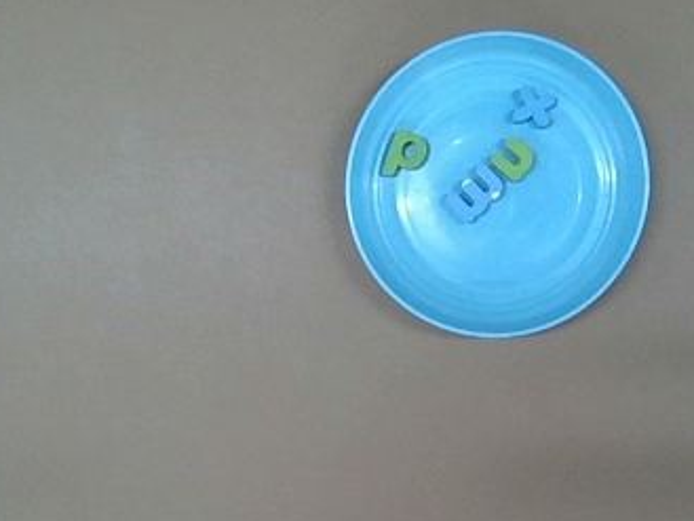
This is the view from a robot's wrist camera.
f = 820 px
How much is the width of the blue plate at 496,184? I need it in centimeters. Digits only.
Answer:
20.0
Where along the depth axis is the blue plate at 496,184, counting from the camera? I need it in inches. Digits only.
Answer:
22.0
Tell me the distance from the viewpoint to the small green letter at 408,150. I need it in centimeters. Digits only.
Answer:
55.9
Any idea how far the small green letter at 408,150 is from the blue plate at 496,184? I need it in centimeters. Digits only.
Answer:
6.5
